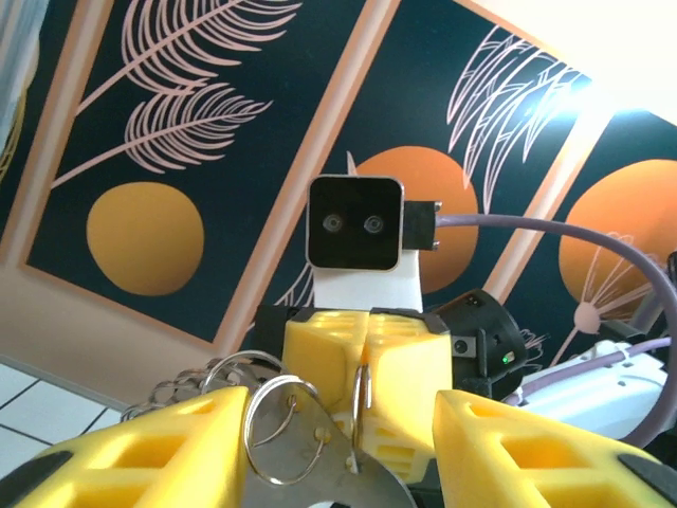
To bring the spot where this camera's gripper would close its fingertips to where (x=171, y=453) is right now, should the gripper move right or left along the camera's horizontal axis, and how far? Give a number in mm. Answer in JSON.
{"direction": "left", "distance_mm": 30}

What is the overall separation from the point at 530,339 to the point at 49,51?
0.837m

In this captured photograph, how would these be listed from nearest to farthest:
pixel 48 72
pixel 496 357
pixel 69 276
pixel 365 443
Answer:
1. pixel 365 443
2. pixel 496 357
3. pixel 48 72
4. pixel 69 276

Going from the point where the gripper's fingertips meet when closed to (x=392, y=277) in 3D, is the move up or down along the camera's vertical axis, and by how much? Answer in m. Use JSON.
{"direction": "up", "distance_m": 0.024}

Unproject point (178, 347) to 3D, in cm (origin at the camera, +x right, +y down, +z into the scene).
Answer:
(-25.4, 14.6, 66.9)

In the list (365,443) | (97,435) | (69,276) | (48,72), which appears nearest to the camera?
(97,435)

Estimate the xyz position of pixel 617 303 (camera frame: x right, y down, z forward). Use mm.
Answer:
(455, 76, 672)

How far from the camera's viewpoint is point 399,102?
0.598 metres

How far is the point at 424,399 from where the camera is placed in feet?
0.355

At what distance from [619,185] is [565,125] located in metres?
0.128

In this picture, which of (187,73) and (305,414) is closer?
(305,414)

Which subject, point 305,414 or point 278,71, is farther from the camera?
point 278,71

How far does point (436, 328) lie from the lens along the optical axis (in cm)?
13.3

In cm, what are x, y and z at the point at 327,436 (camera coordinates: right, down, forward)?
(-0.2, 4.5, 10.4)

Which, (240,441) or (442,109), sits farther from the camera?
(442,109)

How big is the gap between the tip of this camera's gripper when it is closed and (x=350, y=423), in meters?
0.007

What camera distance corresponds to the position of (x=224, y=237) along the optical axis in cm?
63.7

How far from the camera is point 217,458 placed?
7.2 cm

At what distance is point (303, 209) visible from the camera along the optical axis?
0.630 m

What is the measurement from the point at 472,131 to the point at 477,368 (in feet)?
1.652

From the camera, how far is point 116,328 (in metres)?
0.660

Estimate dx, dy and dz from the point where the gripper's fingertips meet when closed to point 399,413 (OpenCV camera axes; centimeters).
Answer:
(1.4, 0.4, 0.7)

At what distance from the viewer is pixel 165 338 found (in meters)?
0.666

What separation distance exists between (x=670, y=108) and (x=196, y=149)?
2.284 ft

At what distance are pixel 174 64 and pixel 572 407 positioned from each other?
61.7cm

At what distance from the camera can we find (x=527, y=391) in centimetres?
30.5

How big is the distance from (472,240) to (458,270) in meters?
0.051
